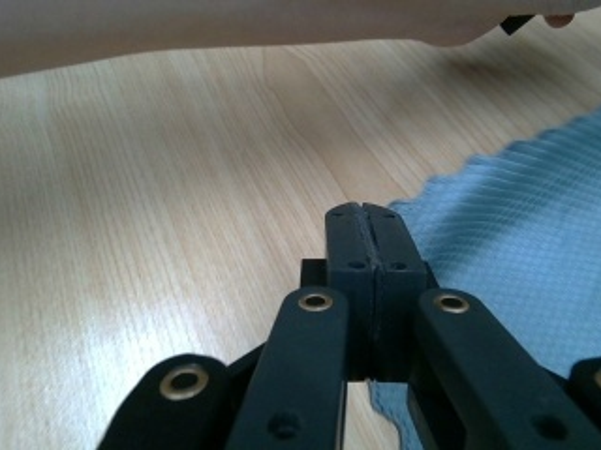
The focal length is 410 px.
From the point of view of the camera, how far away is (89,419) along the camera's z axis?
117 millimetres

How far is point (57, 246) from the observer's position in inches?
5.75

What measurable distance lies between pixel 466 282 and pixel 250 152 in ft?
0.314

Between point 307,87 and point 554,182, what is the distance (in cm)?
11.3

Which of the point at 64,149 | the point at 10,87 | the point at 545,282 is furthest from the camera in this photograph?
the point at 10,87

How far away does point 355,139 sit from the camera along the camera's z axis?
169 millimetres

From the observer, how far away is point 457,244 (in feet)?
0.465

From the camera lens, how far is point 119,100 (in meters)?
0.184

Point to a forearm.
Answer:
[211, 29]

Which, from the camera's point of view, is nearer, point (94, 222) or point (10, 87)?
point (94, 222)

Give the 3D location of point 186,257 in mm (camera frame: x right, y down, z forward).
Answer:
(-39, 11, 142)

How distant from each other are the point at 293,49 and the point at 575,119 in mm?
135

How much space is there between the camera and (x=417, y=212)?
0.149 meters

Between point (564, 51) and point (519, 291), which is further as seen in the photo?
point (564, 51)

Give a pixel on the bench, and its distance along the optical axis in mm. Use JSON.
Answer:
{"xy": [143, 188], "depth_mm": 158}

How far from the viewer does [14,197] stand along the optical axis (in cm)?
15.7

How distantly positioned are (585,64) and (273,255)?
184 mm

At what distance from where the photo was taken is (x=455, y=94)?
0.601ft

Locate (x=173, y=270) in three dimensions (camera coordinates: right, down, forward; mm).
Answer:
(-42, 15, 140)
